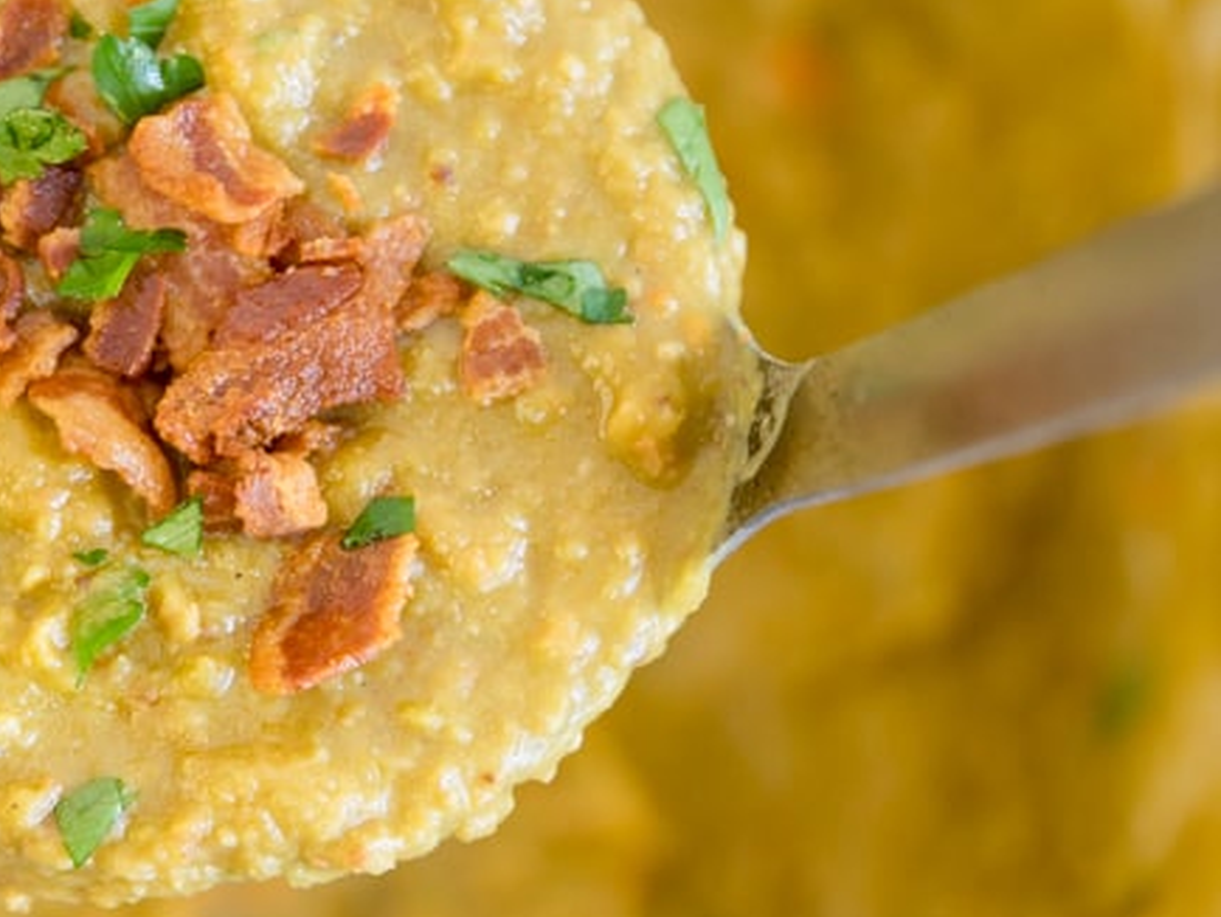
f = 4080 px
Query: Let me know the depth of the crumbled bacon bit located at (296, 350). [m] A rough figure will do.
Result: 0.32 m
Query: Estimate depth: the green herb garnish located at (544, 285). [m] A rough figure will do.
Result: 0.32 m
Query: From where this photo was taken, how far away is the spot at (108, 572), in m? A rough figure will do.
Result: 0.32 m
Query: depth of the spot at (85, 184)
[m] A rough figure will do.
Result: 0.33 m
Query: Tell me the distance from the camera to the spot at (443, 386). [m] A rough figure will do.
Result: 0.32 m
Query: how far the crumbled bacon bit located at (296, 350) from the green herb garnish located at (544, 285)
[m] A rough figure will do.
Result: 0.02 m
